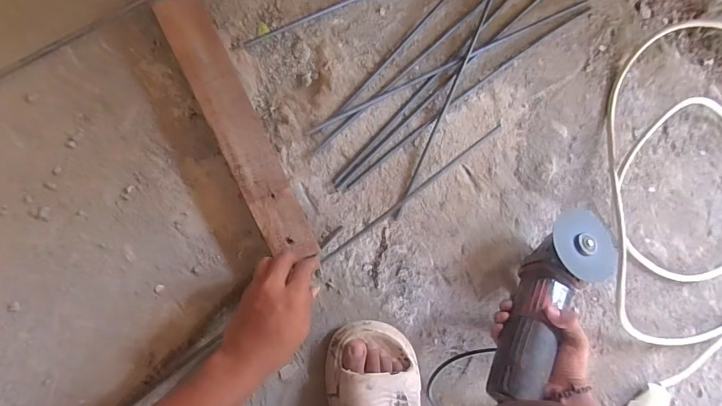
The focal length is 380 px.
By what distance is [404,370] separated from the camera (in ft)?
1.587

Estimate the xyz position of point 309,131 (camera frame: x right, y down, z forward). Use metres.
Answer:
(-0.070, -0.096, 0.514)

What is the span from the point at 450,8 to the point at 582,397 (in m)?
0.534

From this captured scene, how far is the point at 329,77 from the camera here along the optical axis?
20.45 inches

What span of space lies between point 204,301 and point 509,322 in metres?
0.383

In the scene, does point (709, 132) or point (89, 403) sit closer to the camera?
point (89, 403)

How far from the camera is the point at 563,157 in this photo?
0.577 meters

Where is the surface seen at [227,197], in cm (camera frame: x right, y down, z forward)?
(-17.3, -0.7, 48.7)

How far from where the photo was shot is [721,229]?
2.061 ft

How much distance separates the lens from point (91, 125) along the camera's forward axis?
45.7cm

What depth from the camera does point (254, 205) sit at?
454mm

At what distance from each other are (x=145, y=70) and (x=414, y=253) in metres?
0.421

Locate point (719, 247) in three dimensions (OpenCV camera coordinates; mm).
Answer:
(572, 72, 627)

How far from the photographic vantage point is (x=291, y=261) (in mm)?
423

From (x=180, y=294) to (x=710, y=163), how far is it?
32.46 inches

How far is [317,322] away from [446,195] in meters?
0.251

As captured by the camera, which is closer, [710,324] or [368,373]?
[368,373]

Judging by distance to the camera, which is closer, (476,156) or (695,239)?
(476,156)

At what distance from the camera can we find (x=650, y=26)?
2.025 ft

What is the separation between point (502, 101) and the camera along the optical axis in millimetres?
570

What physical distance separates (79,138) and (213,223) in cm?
18.6
